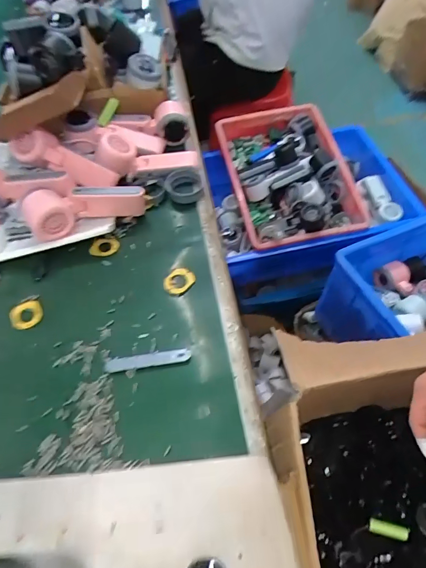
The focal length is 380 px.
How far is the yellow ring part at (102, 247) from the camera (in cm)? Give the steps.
Edge pixels: (89, 248), (119, 247)
Physical span parallel to the image plane ~ 4.4 cm
Span in the image = sqrt((119 - 89)**2 + (248 - 247)**2) = 30 px
Depth = focal length * physical span / span in the image = 380 * 4.4 / 30 = 55.7 cm
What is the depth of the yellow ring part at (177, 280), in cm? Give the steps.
Edge pixels: (190, 270), (168, 293)
Physical span parallel to the image plane ~ 4.2 cm
Span in the image = sqrt((190 - 168)**2 + (293 - 270)**2) = 32 px
Depth = focal length * physical span / span in the image = 380 * 4.2 / 32 = 49.9 cm
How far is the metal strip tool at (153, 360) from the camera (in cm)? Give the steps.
Edge pixels: (104, 366), (191, 354)
Physical span parallel to the image plane ~ 10.1 cm
Span in the image = sqrt((191 - 104)**2 + (366 - 354)**2) = 88 px
Depth = focal length * physical span / span in the image = 380 * 10.1 / 88 = 43.6 cm
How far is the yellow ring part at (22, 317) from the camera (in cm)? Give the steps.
Edge pixels: (9, 314), (43, 314)
Physical span parallel to the image plane ~ 4.4 cm
Span in the image = 43 - 9 = 34 px
Depth = focal length * physical span / span in the image = 380 * 4.4 / 34 = 49.2 cm
